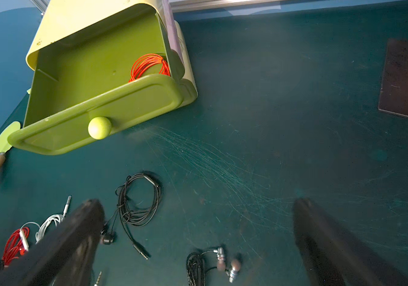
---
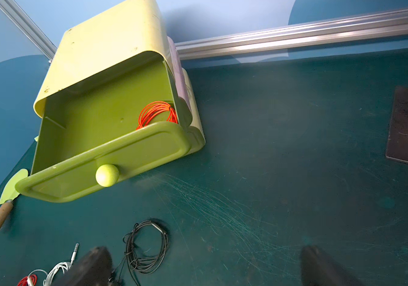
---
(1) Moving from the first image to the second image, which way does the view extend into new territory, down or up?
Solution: Up.
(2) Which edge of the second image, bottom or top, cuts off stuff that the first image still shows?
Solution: Bottom.
